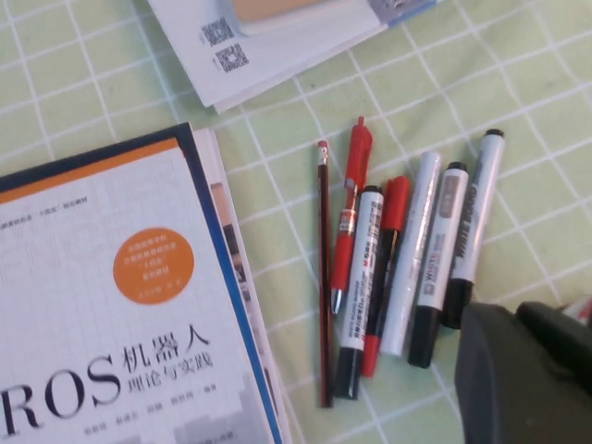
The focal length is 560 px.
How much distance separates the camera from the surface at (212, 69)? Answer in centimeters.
41.7
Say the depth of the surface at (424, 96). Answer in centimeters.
42.4
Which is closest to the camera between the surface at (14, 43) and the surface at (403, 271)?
surface at (403, 271)
